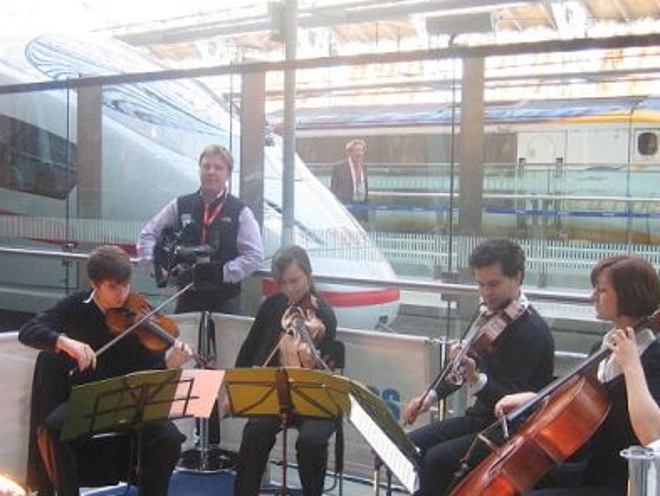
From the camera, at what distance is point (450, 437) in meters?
4.14

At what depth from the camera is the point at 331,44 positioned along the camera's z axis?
53.7 feet

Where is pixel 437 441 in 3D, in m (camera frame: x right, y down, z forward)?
(0.45, 0.80, 4.15)

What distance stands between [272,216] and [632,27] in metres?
12.1

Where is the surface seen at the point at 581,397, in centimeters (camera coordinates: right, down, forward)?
(77, 45, 304)

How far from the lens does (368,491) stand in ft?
17.1

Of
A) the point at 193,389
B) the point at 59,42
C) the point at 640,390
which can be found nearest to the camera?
the point at 640,390

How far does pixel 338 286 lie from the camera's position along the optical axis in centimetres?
566

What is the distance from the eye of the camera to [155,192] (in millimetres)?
6545

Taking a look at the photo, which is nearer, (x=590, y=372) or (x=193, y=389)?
(x=590, y=372)

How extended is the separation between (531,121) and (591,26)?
12.0 m

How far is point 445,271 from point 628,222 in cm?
92

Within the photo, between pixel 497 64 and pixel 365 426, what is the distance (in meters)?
2.31

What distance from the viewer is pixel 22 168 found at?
7232 millimetres

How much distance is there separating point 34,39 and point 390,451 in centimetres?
661

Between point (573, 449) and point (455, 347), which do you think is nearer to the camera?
point (573, 449)

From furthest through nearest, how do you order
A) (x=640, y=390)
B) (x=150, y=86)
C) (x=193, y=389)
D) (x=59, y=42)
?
(x=59, y=42)
(x=150, y=86)
(x=193, y=389)
(x=640, y=390)

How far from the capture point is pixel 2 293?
24.2 ft

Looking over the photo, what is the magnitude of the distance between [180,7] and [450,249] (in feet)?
40.1

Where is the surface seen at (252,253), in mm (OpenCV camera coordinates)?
(-417, 27, 5387)

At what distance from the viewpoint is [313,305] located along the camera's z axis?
475cm

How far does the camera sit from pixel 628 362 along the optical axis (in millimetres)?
3060
